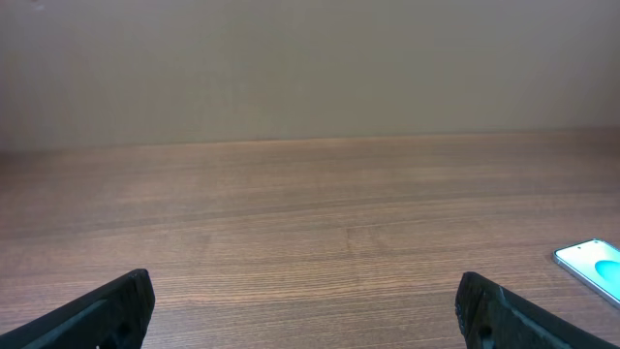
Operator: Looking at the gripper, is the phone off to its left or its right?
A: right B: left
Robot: A
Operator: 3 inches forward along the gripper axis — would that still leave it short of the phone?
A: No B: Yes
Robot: B
